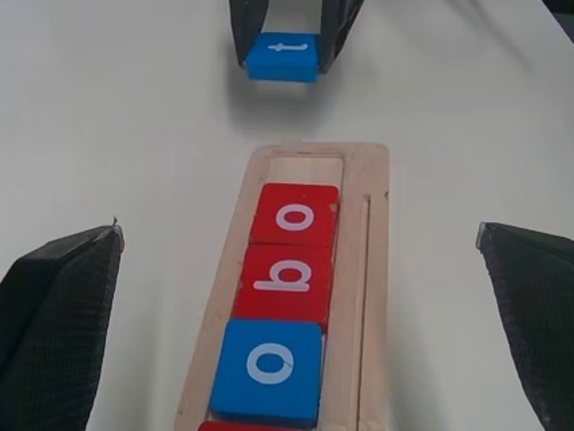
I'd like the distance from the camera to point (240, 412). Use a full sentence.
Looking through the camera, point (240, 412) is about 12.1 centimeters away.
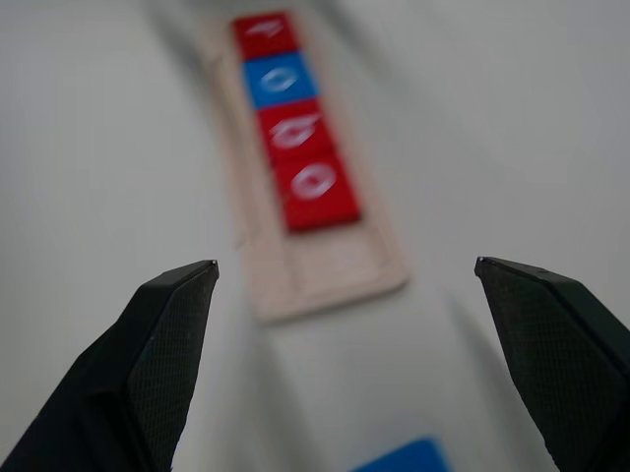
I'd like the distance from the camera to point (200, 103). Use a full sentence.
Looking through the camera, point (200, 103) is about 18.5 centimeters away.
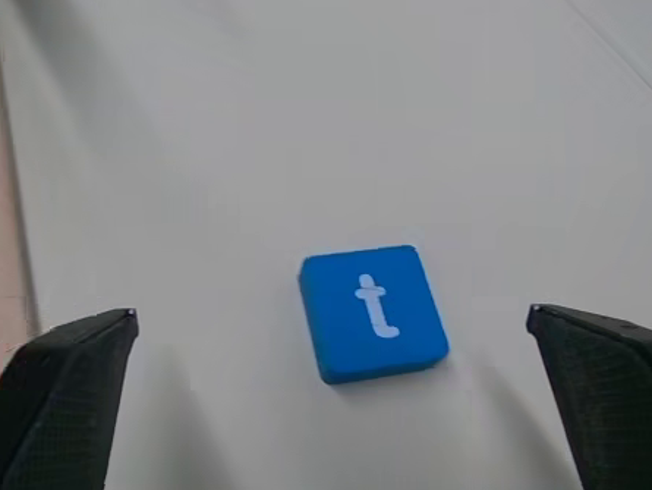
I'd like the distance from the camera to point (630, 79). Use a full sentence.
Looking through the camera, point (630, 79) is about 21.6 centimeters away.
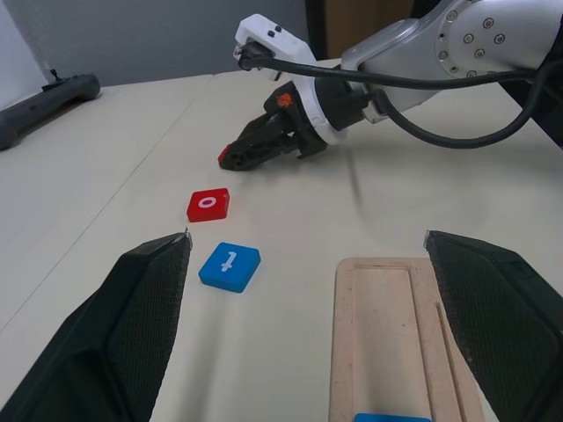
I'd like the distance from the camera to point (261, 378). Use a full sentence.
Looking through the camera, point (261, 378) is about 17.1 centimeters away.
